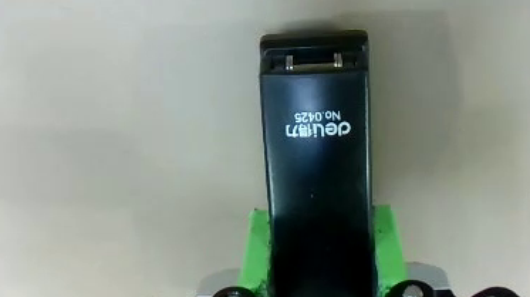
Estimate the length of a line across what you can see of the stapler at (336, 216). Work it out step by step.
True size ≈ 2.7 cm
Edges: (270, 220), (373, 215)
Size in the image = √((373 - 270)² + (220 - 215)²) = 103 px
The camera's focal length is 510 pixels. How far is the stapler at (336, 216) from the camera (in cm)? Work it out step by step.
Depth = focal length · true size / size in the image = 510 · 2.7 / 103 = 13.4 cm
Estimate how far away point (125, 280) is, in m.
0.212
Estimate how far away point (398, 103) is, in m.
0.174
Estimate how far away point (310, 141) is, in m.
0.126
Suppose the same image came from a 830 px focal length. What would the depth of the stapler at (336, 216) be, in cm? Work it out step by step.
Depth = focal length · true size / size in the image = 830 · 2.7 / 103 = 21.8 cm
